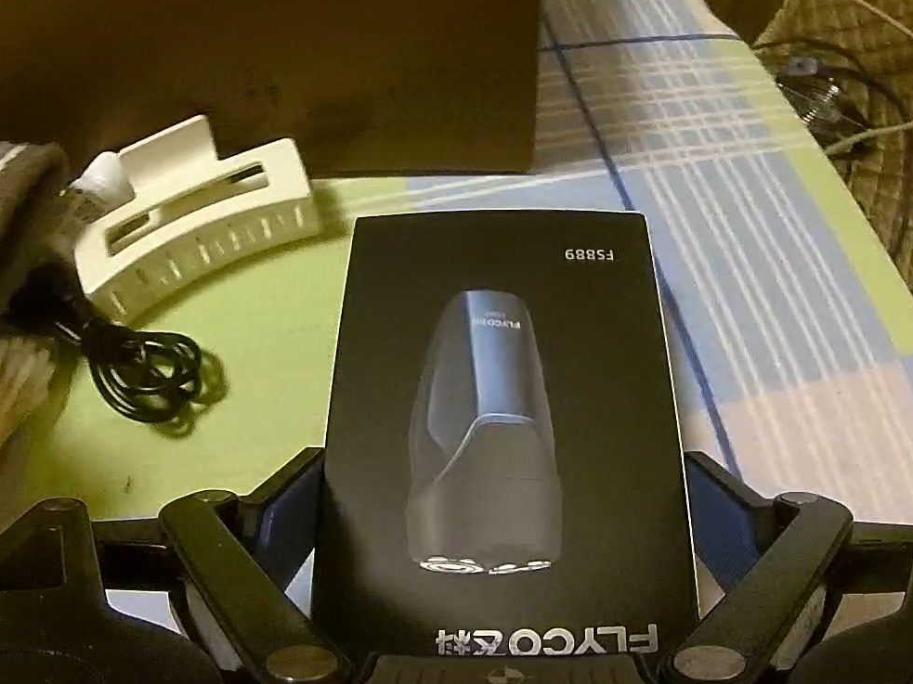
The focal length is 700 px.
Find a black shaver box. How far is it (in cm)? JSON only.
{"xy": [503, 507], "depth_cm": 12.2}
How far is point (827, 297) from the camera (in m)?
0.222
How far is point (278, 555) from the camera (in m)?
0.108
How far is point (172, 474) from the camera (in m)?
0.189
